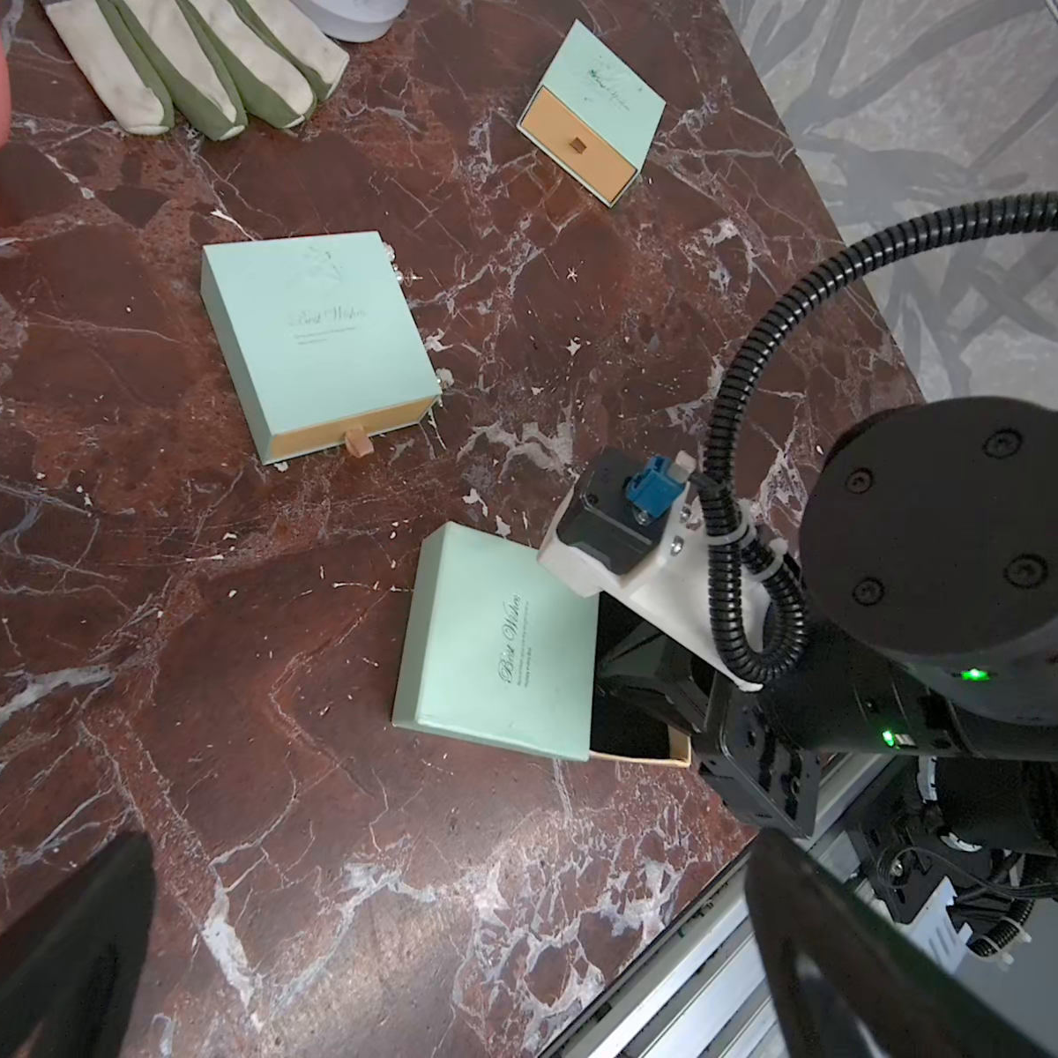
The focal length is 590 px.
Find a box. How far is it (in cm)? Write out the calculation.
Position in the image: (321, 343)
Edge pixels: (285, 239), (353, 430)
Apparent size = √((353 - 285)² + (430 - 239)²) = 203 px
Physical size ≈ 9.6 cm
Distance = focal length · physical size / apparent size = 590 · 9.6 / 203 = 27.9 cm
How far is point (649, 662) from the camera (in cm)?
25.7
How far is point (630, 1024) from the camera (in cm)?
29.6
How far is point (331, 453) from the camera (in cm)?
31.4
